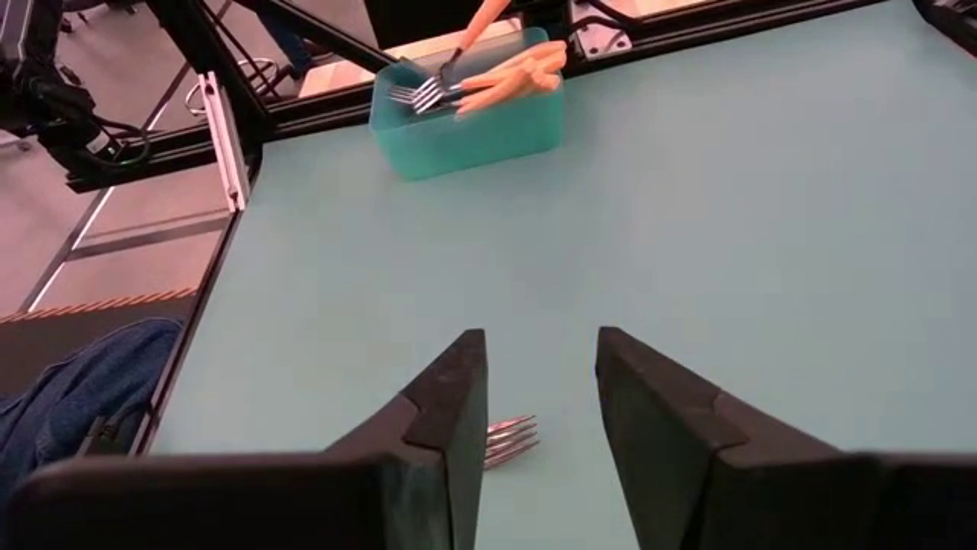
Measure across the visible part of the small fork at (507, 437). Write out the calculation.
True size ~ 2.2 cm
Edge pixels: (500, 422), (516, 455)
Size in pixels = sqrt((516 - 500)**2 + (455 - 422)**2) = 37 px
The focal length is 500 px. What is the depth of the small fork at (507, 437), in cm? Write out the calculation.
Distance = focal length * true size / size in pixels = 500 * 2.2 / 37 = 29.7 cm
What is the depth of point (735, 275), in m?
0.357
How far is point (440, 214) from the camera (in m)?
0.467
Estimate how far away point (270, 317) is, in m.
0.433
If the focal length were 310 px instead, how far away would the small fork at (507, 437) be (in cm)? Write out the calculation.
Distance = focal length * true size / size in pixels = 310 * 2.2 / 37 = 18.4 cm
